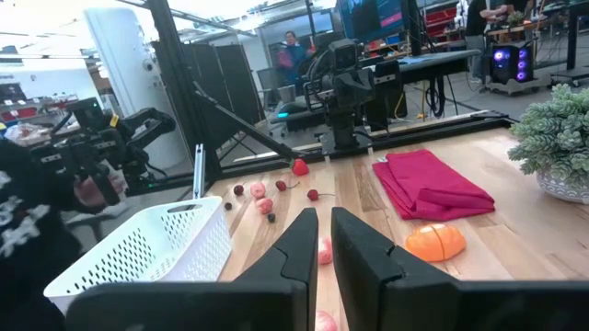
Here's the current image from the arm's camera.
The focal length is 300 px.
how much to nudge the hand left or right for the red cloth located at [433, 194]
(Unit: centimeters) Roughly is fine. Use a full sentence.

Lining my fingers up with the red cloth takes a sideways move of 19 centimeters to the right.

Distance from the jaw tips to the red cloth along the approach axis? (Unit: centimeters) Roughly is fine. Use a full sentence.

To be level with the red cloth, the gripper must still advance 29 centimeters.

